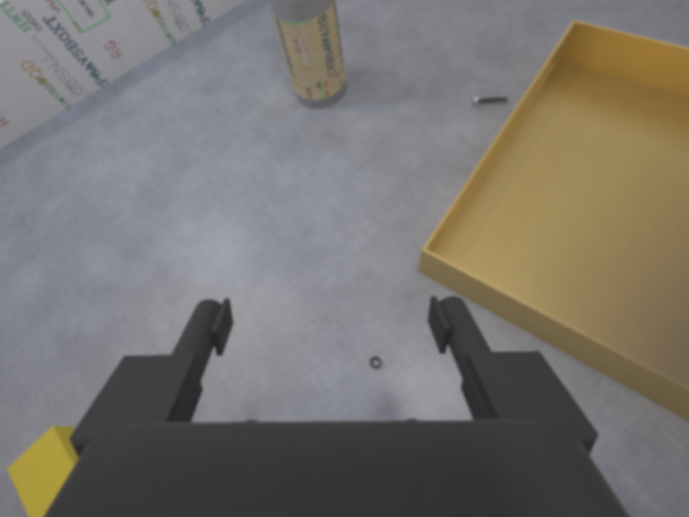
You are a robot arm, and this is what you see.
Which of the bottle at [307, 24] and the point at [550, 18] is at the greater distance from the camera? Looking at the bottle at [307, 24] and the point at [550, 18], the one further back is the point at [550, 18].
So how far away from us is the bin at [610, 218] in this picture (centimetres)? The camera is separated from the bin at [610, 218] by 37.5 cm.
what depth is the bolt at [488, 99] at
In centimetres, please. Along the camera's viewing axis, the bolt at [488, 99] is 44.4 cm out.
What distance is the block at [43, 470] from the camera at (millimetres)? In this image, the depth of the block at [43, 470] is roughly 316 mm.
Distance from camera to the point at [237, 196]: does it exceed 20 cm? yes
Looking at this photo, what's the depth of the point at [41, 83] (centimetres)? The point at [41, 83] sits 50.0 cm from the camera.
